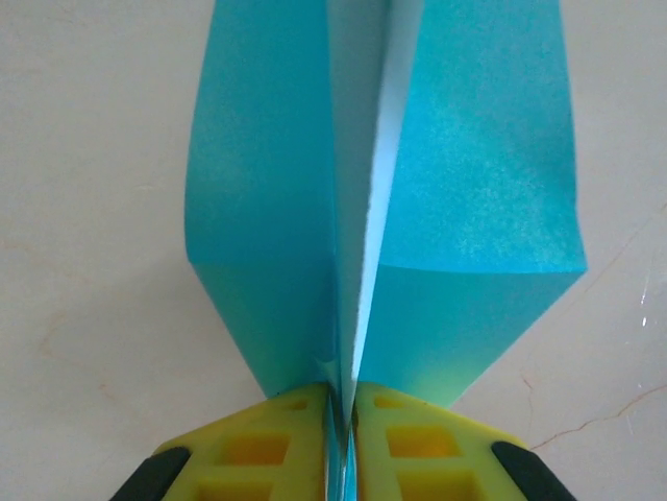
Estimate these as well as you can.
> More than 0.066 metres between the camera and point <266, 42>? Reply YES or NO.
YES
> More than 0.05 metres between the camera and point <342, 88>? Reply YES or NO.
YES
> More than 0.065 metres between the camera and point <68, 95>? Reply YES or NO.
YES
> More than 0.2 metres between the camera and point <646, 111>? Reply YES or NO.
NO
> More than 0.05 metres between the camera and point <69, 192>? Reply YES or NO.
YES
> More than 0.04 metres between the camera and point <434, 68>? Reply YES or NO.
YES
